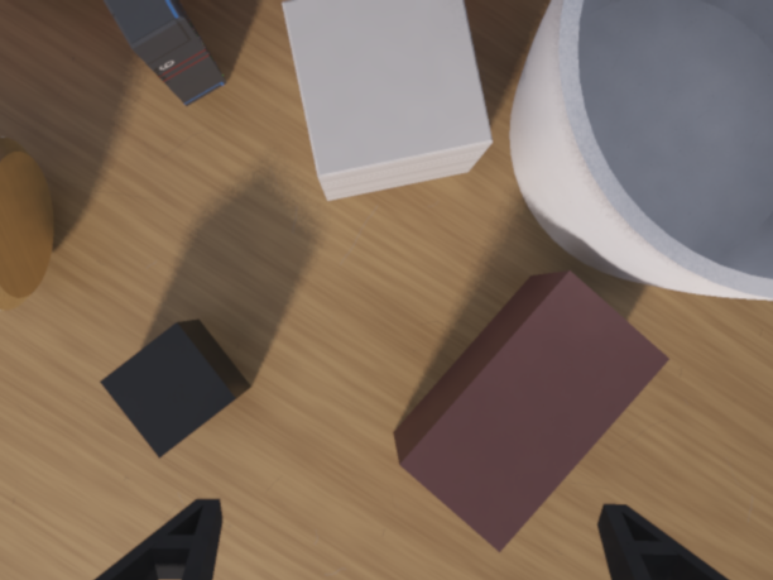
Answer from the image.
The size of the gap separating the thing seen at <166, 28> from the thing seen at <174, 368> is 2.9 in.
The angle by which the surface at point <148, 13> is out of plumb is 90°.
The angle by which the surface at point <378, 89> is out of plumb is 90°.
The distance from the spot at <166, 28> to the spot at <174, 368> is 3.8 in.
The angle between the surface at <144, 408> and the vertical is 90°.
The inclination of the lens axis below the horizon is 88°.
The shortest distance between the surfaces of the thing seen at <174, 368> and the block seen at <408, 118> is 2.4 in.
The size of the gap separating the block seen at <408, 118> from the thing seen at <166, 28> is 1.0 in.
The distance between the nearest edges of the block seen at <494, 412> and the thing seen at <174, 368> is 2.0 in.
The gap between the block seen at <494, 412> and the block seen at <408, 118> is 1.7 in.
